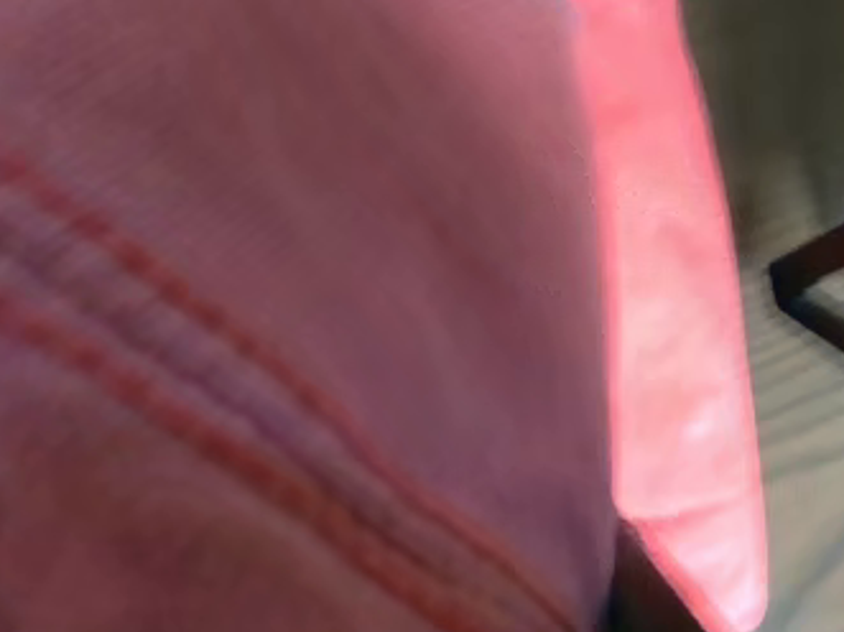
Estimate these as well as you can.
[request] The red cloth at (154,314) — left of the gripper or not? Answer yes or no.
[reply] yes
[request] How far vertically does the red cloth at (154,314) sit from the gripper's forward line, in the gripper's own frame?
[reply] up 0.8 centimeters
[request] Forward distance along the gripper's axis, fingertips to the red cloth at (154,314)?
[reply] 4.5 centimeters
